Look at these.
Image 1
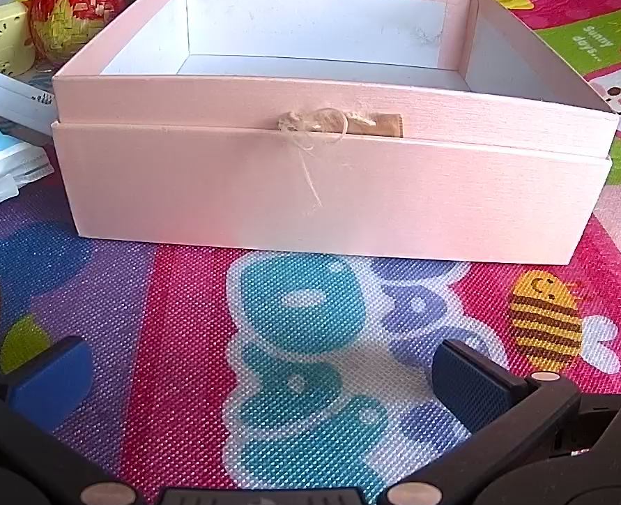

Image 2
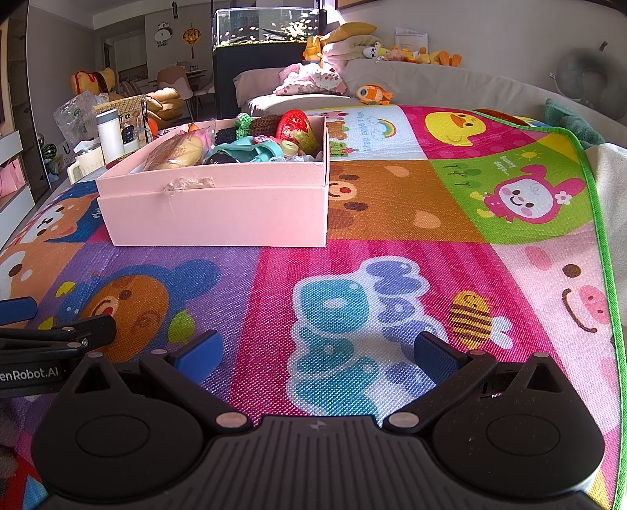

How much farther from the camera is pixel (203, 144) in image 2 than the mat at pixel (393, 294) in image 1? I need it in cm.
6.8 centimeters

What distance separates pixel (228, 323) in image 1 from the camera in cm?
16.7 centimeters

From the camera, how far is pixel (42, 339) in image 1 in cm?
15.4 centimeters

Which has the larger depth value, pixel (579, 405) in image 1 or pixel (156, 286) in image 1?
pixel (156, 286) in image 1

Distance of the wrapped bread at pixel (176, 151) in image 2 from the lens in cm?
22.6 centimeters

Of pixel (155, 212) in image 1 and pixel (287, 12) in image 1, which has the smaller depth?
pixel (155, 212) in image 1

